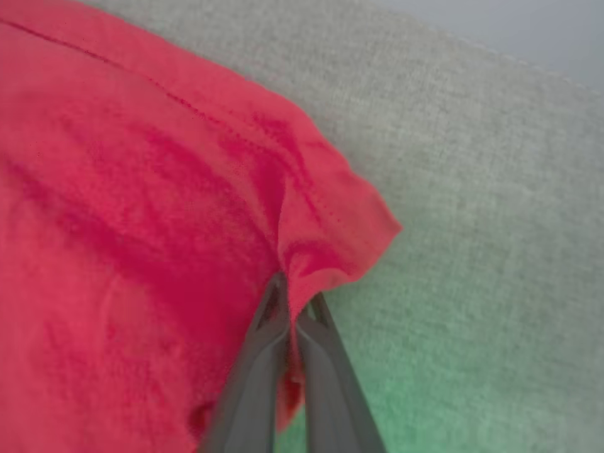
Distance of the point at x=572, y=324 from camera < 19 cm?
yes
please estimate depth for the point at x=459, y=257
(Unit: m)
0.114 m
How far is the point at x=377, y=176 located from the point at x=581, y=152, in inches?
3.2 in
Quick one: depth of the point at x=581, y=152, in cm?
12.5 cm
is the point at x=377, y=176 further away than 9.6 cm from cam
yes
